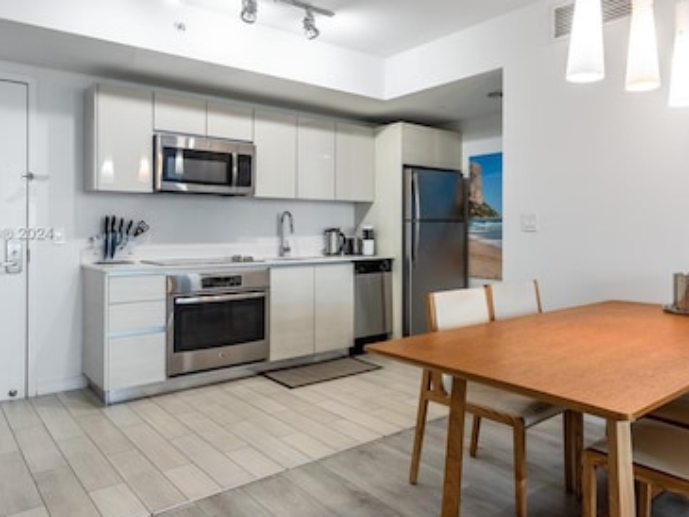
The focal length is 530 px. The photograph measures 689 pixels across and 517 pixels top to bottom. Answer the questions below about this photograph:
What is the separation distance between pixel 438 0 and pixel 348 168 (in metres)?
1.89

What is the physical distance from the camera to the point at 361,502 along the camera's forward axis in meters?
2.26

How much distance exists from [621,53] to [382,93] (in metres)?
2.06

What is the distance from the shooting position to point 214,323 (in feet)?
13.0

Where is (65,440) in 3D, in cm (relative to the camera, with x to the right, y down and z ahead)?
(-145, 96, 311)

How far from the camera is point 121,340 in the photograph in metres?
3.62

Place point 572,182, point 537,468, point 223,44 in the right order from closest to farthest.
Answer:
point 537,468 < point 572,182 < point 223,44

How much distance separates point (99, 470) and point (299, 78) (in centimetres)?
272

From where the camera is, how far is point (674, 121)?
252 centimetres

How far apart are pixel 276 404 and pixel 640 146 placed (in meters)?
2.68

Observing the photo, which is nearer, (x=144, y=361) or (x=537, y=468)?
(x=537, y=468)

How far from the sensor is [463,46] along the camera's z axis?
145 inches

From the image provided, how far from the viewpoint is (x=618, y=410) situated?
1.10m

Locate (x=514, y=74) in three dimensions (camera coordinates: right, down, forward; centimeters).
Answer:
(113, -122, 334)

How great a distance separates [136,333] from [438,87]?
2.73 m

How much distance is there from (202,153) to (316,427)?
2184mm

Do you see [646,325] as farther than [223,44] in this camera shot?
No

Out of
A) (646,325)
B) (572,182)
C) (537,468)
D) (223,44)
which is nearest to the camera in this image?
(646,325)

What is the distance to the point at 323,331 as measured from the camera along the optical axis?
447 centimetres

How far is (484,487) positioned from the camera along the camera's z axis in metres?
2.33

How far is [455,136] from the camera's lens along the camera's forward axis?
16.7 feet

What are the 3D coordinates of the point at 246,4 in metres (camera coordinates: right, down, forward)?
(-0.56, -1.50, 3.18)

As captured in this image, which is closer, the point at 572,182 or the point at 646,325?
the point at 646,325
